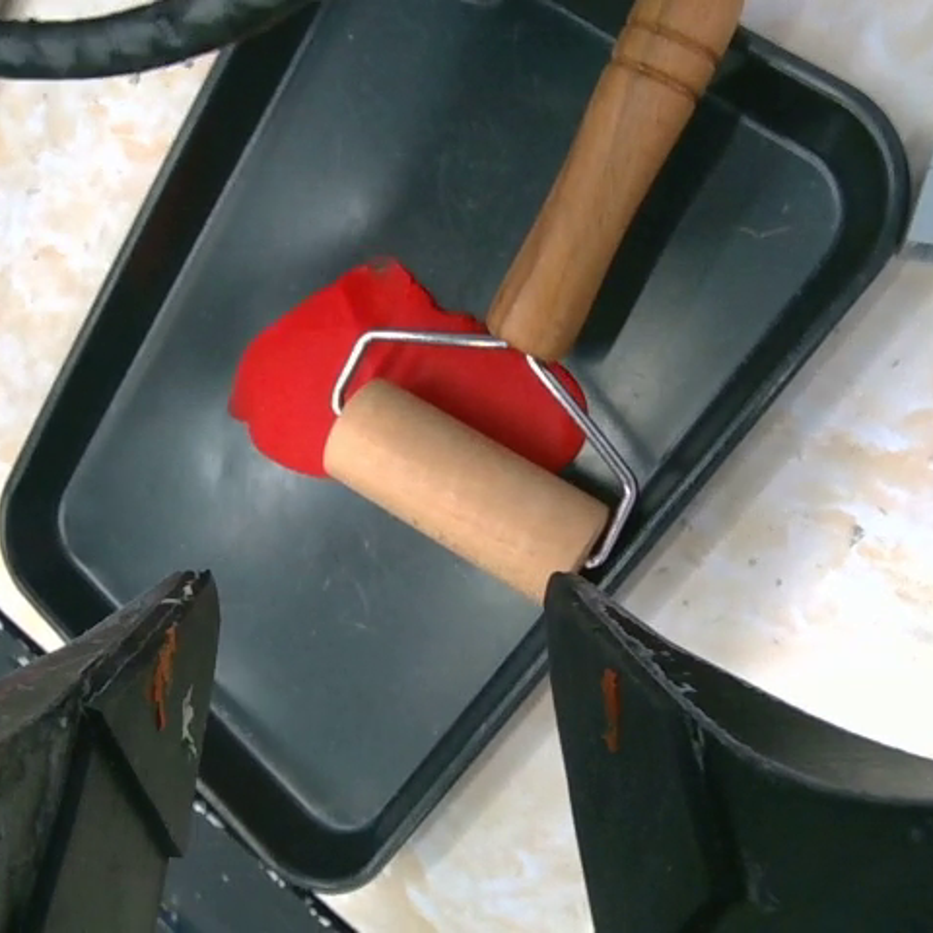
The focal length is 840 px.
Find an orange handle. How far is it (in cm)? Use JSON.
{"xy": [533, 325], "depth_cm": 25.6}
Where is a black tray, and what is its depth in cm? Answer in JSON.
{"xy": [378, 131], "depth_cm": 32.3}
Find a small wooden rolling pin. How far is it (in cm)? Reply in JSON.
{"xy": [457, 486], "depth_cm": 27.8}
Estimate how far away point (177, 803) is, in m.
0.122
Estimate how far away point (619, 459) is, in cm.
26.5
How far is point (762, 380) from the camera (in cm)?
25.8
